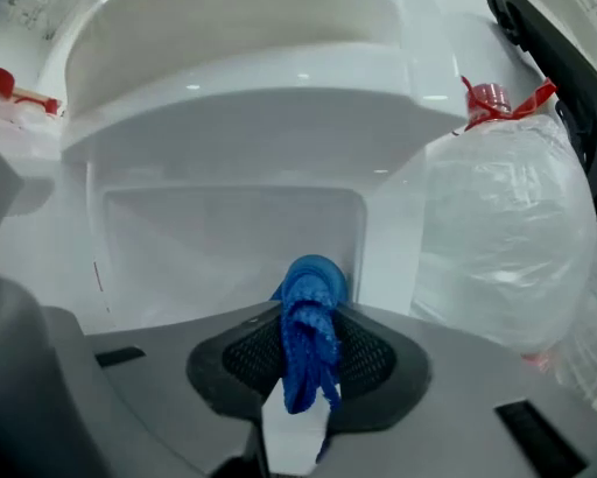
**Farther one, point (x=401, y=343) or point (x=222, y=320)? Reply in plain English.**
Of point (x=401, y=343) and point (x=222, y=320), the one sitting further away is point (x=222, y=320).

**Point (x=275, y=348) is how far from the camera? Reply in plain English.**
In camera coordinates, point (x=275, y=348) has a depth of 91mm.

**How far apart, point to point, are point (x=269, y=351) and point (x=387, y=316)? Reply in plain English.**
The distance from point (x=269, y=351) to point (x=387, y=316) is 63mm.

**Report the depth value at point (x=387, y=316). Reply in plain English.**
Point (x=387, y=316) has a depth from the camera of 82mm.

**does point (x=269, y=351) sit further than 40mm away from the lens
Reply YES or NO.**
YES.

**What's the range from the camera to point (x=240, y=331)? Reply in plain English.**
The camera is separated from point (x=240, y=331) by 72mm.

